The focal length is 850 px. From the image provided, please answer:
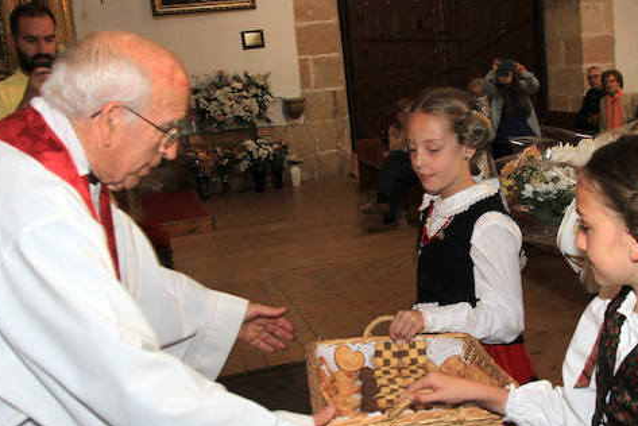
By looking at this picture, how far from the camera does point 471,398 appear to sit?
5.76ft

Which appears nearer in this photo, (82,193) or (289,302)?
(82,193)

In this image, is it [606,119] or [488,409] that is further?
[606,119]

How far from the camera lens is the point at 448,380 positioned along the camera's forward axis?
176cm

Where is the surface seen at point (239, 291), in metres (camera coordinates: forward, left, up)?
(6.16, 0.57, -0.57)

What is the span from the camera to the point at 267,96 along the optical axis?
37.1ft

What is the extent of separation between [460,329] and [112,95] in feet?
3.68

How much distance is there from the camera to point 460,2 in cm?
1242

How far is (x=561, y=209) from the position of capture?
4.50m

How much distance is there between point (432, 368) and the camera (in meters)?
2.26

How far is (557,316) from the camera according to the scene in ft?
16.9

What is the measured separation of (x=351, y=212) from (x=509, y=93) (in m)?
2.29

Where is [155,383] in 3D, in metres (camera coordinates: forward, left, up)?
(1.52, 0.29, -0.30)

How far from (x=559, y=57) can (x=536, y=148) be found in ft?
25.8

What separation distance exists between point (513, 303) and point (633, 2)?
10819 millimetres

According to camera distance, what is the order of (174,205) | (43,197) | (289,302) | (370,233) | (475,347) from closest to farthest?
1. (43,197)
2. (475,347)
3. (289,302)
4. (370,233)
5. (174,205)

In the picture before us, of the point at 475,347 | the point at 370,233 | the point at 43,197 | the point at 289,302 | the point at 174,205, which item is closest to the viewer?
the point at 43,197

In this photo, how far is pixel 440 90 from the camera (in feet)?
7.87

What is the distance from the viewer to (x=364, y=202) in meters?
9.49

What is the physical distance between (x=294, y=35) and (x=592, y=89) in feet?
13.7

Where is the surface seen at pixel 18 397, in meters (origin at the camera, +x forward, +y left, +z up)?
(1.59, 0.55, -0.34)

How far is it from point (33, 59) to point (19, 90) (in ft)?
0.50
